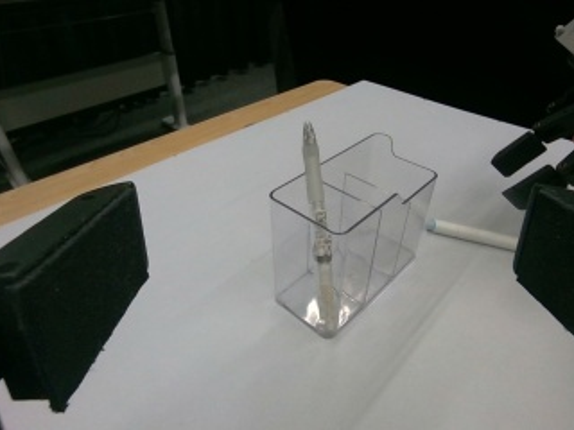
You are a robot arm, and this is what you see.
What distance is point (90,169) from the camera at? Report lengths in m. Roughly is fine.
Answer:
approximately 0.51 metres
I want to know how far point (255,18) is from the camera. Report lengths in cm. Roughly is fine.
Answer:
approximately 262 centimetres
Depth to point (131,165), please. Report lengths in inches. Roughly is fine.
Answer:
approximately 20 inches
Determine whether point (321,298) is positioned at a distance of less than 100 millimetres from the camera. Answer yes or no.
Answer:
no
